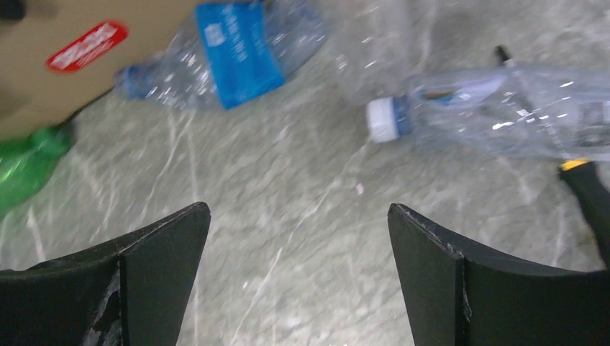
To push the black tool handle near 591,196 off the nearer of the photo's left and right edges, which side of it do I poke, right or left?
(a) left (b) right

(a) left

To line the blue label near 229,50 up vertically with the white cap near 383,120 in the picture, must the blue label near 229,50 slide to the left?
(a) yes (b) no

(b) no

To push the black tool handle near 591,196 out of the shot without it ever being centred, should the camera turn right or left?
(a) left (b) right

(a) left

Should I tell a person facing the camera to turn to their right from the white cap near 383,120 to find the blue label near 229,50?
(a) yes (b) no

(a) yes

